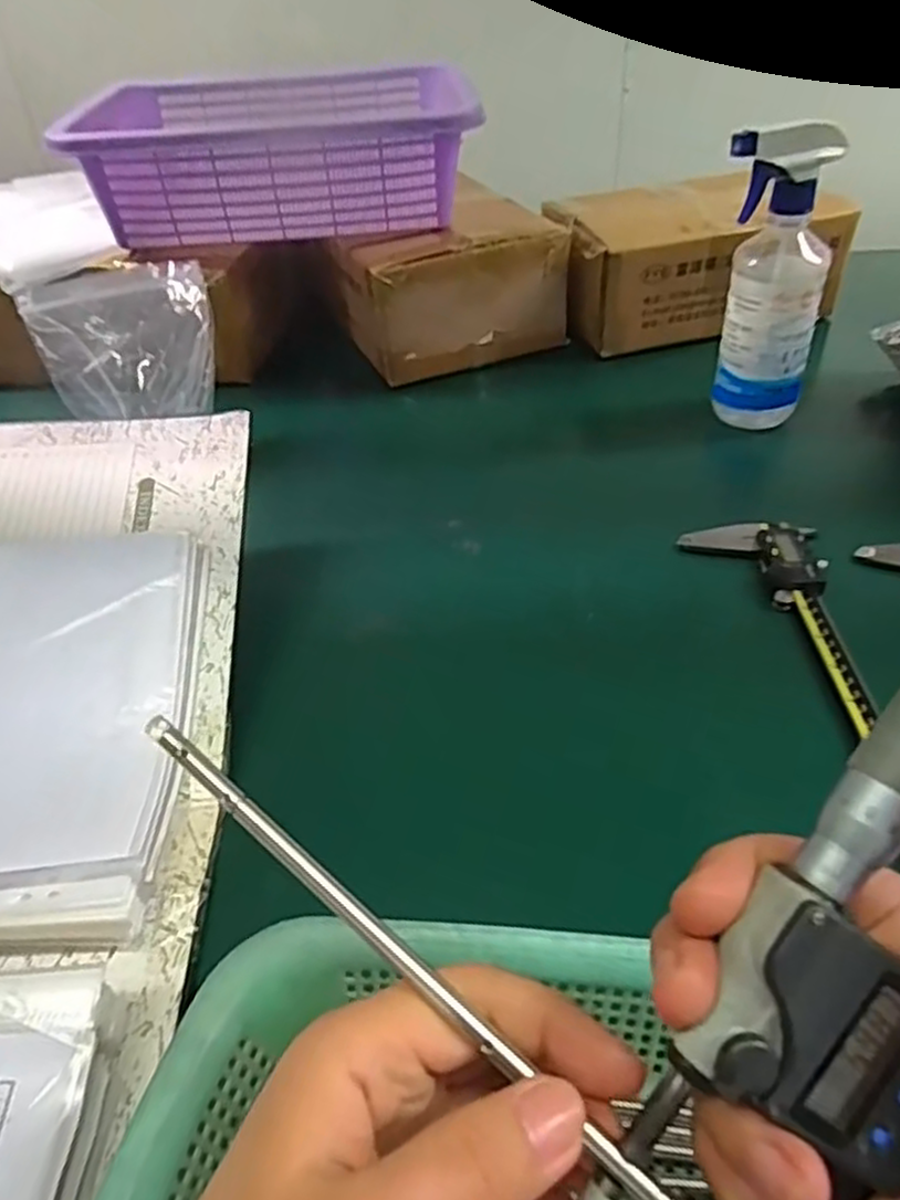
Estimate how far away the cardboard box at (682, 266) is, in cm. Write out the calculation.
Edge pixels: (567, 280), (857, 226)
True size ≈ 30.6 cm
Apparent size = √((857 − 567)² + (280 − 226)²) = 295 px
Focal length ≈ 780 px
Distance = focal length × true size / apparent size = 780 × 30.6 / 295 = 80.9 cm
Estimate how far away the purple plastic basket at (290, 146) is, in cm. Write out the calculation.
Edge pixels: (46, 144), (485, 119)
True size ≈ 44.9 cm
Apparent size = √((485 − 46)² + (144 − 119)²) = 440 px
Distance = focal length × true size / apparent size = 780 × 44.9 / 440 = 79.6 cm
